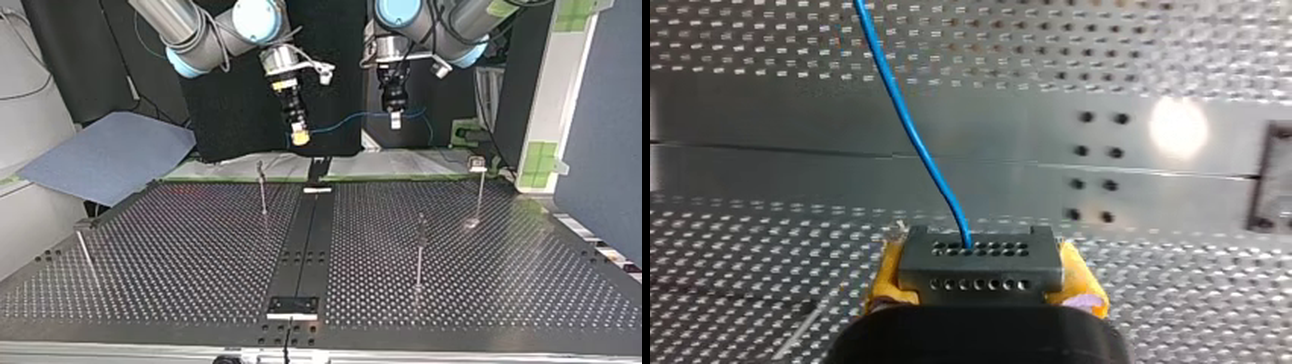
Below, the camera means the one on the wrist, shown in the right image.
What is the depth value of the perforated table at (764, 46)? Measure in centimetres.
around 41.1 cm
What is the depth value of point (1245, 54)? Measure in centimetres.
around 38.7 cm
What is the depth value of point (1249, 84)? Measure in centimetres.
around 39.2 cm
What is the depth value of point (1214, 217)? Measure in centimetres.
around 42.0 cm
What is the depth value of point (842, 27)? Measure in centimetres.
around 40.4 cm
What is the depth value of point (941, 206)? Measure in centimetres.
around 43.4 cm
